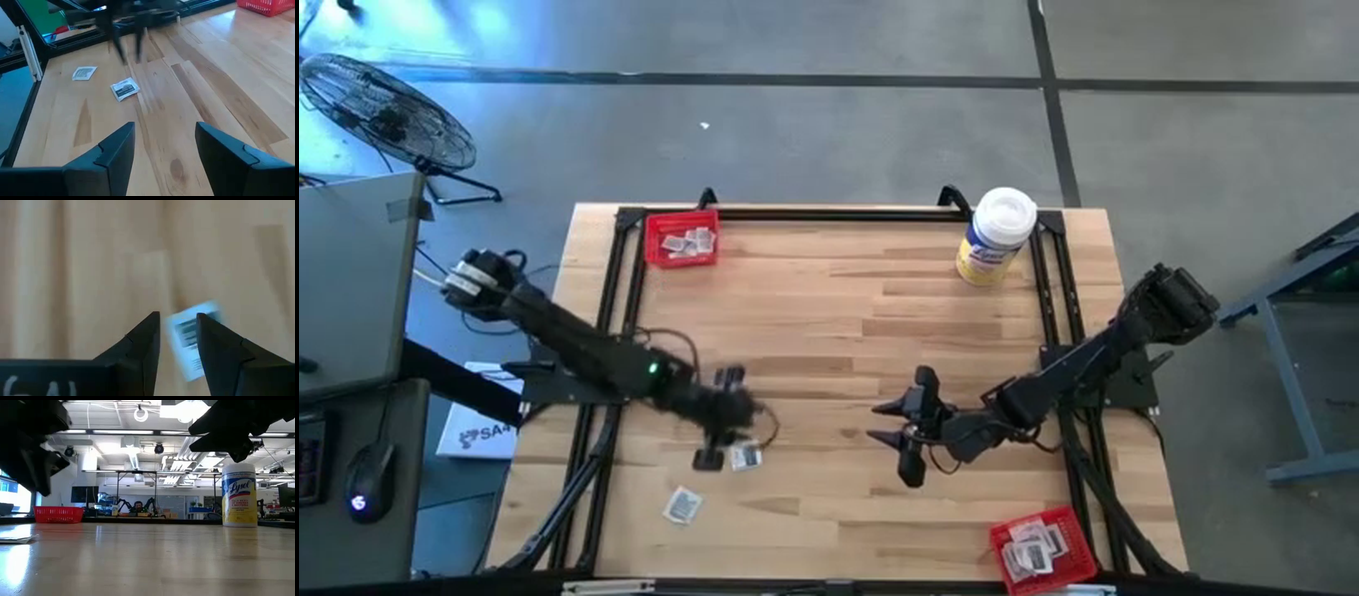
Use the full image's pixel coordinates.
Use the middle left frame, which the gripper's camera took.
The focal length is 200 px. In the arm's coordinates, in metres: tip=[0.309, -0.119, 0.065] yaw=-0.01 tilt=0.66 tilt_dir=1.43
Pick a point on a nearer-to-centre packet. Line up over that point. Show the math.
Nearer-to-centre packet: at (189, 339)
Spot straight below the gripper: (169, 332)
Gap right in the picture ≈ 0.017 m
Gap up in the picture ≈ -0.005 m
Picture right, in the arm's axes = (cos(yaw), sin(yaw)) = (cos(-0.01), sin(-0.01)) = (1.000, -0.010)
Picture up, in the arm's axes = (-sin(yaw), cos(yaw)) = (0.010, 1.000)
Move = gap right × picture right + gap up × picture up = 0.017 × (1.000, -0.010) + (-0.005) × (0.010, 1.000) = (0.017, -0.005) m
Goal = tip + move = (0.309, -0.119) + (0.017, -0.005) = (0.326, -0.124) m
Distance to move = √(0.017² + (-0.005)²) = 0.018 m
Lined up to begin with (within 0.02 m)? 0.018 < 0.02, so yes
